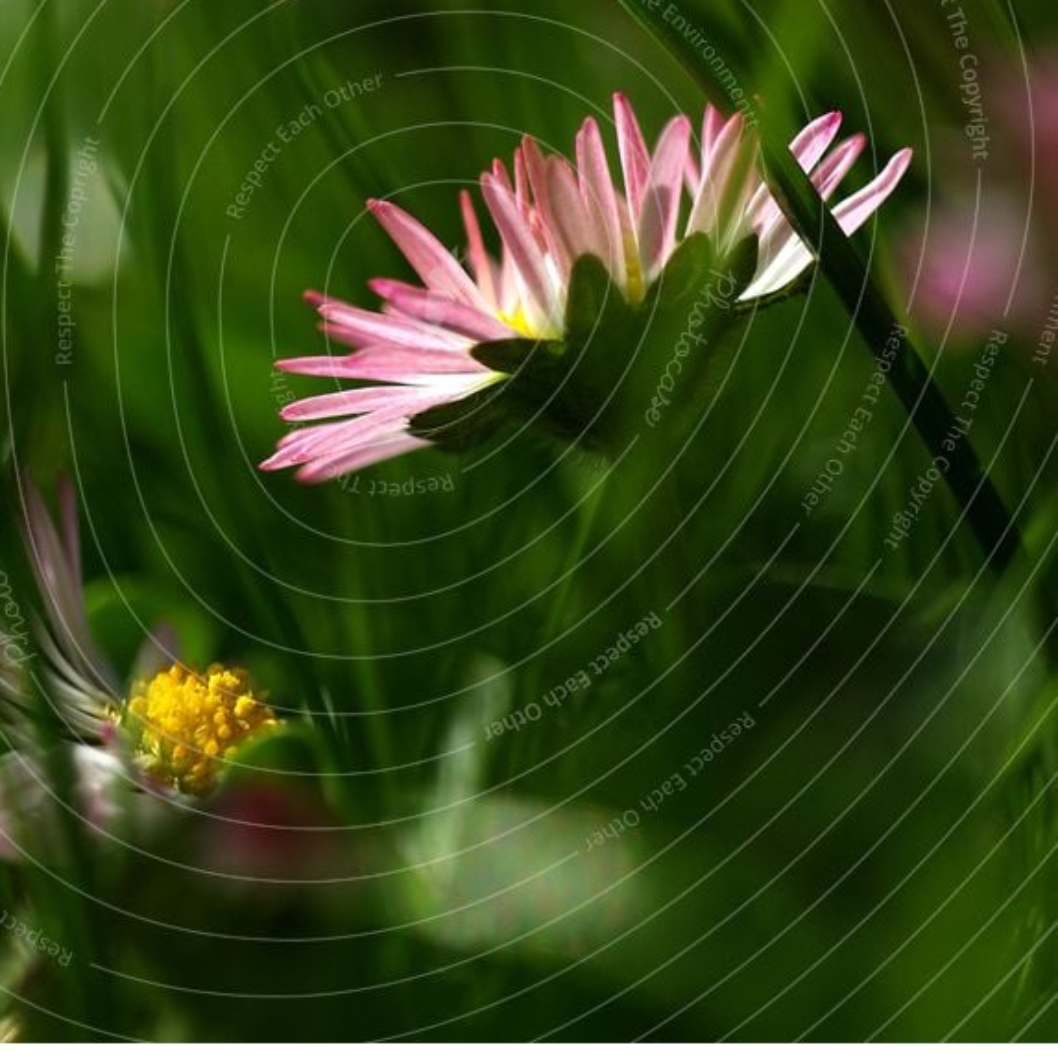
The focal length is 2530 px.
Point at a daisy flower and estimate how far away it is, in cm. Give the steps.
Pixel: (551, 268)
Edge pixels: (263, 468), (861, 135)
Span in pixels = sqrt((861 - 263)^2 + (468 - 135)^2) = 684 px
Actual span: about 2.5 cm
Distance from the camera = focal length * actual span / span in pixels = 2530 * 2.5 / 684 = 9.2 cm
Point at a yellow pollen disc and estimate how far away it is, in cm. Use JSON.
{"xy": [194, 722], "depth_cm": 9.6}
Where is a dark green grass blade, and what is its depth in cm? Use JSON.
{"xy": [778, 178], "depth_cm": 9.3}
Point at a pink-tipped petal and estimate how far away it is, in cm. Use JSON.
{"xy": [663, 198], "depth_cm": 9.4}
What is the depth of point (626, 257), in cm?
9.2
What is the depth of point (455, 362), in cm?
9.2
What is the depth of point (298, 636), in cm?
9.9
